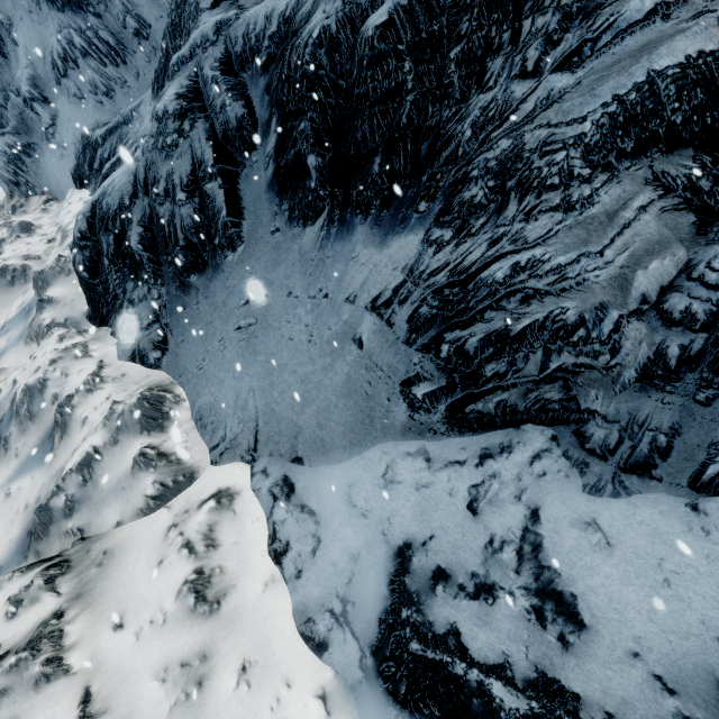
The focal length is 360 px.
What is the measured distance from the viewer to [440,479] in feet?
11.7

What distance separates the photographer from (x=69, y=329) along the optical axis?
7.03 metres

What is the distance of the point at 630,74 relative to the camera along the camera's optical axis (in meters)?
2.97

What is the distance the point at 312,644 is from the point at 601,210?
464 centimetres

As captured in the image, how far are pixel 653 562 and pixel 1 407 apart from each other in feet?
32.3

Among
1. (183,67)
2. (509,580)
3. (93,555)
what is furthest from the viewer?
(183,67)

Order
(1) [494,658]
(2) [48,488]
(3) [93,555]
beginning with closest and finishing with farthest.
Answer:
(1) [494,658] < (3) [93,555] < (2) [48,488]

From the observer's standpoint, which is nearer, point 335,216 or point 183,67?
point 335,216

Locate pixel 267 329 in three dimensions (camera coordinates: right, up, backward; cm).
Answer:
(-135, 44, -528)

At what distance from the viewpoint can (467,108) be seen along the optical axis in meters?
4.01

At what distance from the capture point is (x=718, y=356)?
2.63 metres

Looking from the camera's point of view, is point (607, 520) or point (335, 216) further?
point (335, 216)

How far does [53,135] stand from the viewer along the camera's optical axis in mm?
15758

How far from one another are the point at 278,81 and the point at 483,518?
289 inches

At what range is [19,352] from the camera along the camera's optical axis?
8.21 metres

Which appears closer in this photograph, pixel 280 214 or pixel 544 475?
pixel 544 475

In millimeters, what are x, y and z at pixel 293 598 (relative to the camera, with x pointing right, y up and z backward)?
(-662, -2406, -3623)

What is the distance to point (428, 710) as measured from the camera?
8.89 feet

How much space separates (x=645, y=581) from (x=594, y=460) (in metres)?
0.88

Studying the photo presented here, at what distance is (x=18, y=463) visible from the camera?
5.83 metres

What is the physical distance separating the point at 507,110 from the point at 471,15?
1.24 meters

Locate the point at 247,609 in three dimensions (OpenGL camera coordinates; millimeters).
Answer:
(-1120, -2506, -3604)

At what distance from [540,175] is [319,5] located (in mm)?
4968
